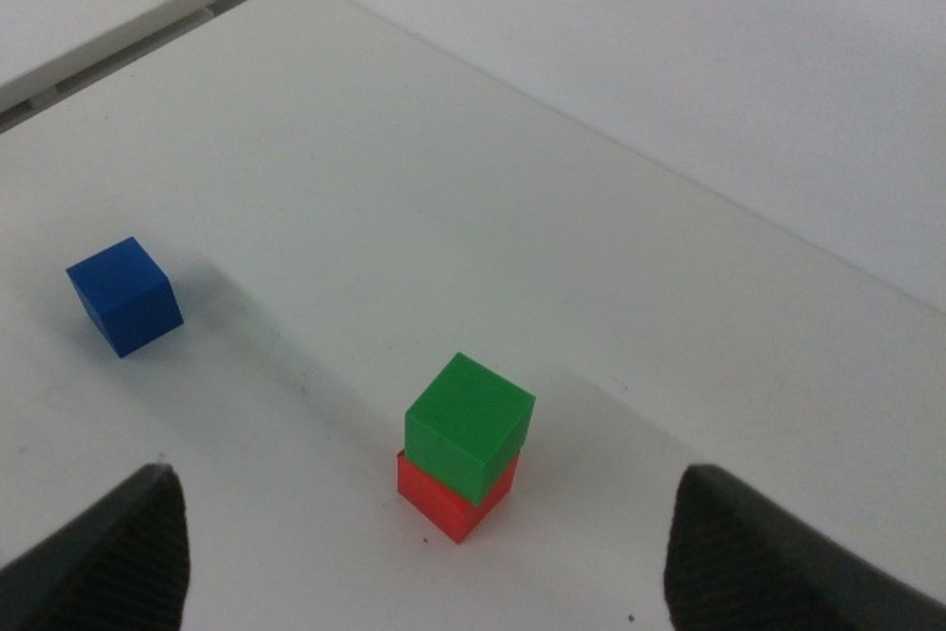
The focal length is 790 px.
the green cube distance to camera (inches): 15.9
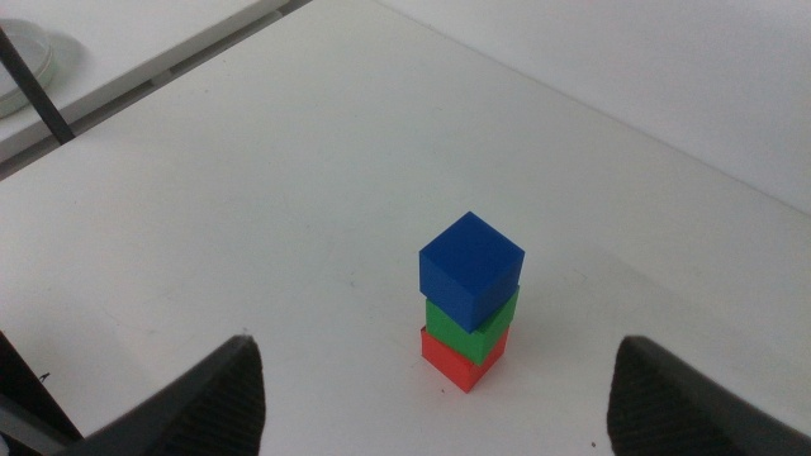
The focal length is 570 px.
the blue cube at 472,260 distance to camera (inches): 14.6
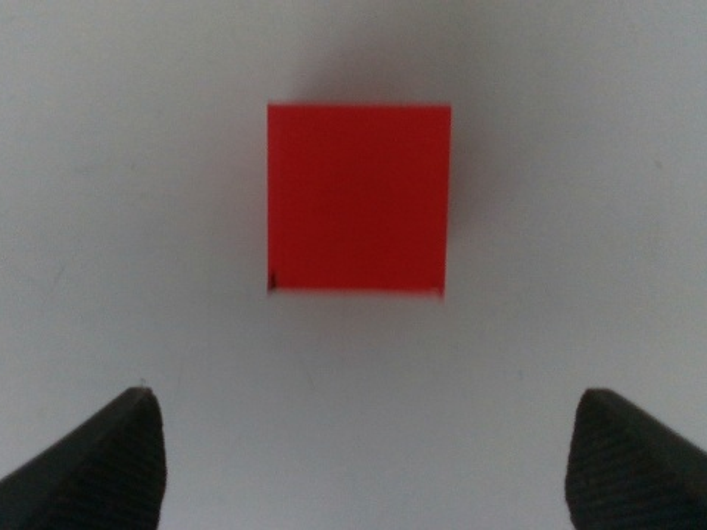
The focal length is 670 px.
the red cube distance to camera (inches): 7.0
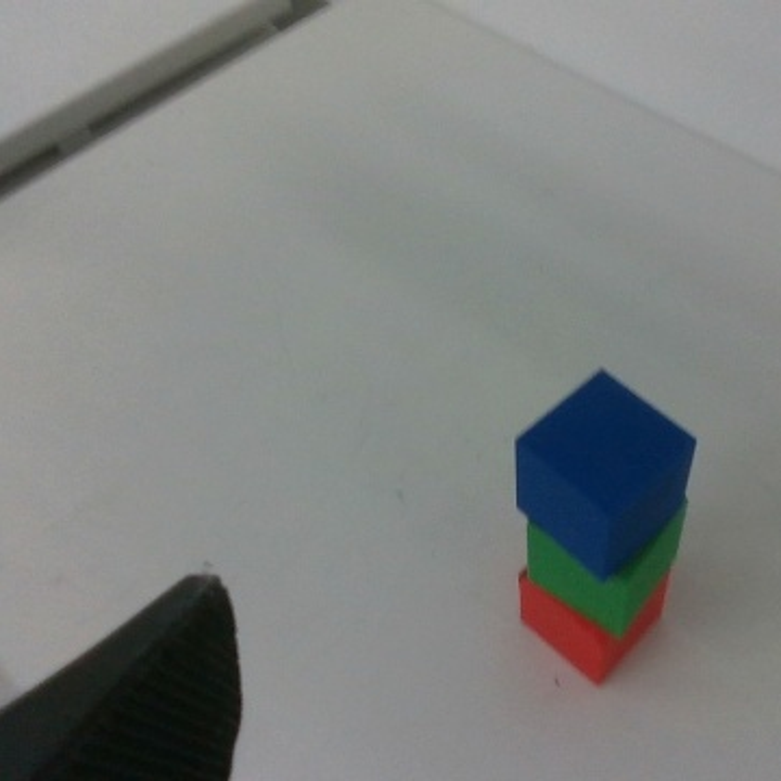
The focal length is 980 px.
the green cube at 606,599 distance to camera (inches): 16.0
